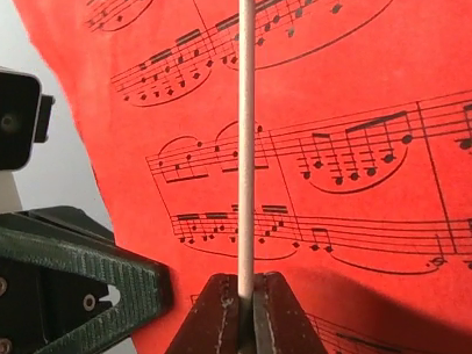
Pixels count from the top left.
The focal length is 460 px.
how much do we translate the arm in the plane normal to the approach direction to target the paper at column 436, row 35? The move is 2.9 centimetres right and 5.6 centimetres up.
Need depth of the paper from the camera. It's roughly 7.1 centimetres from the lens.
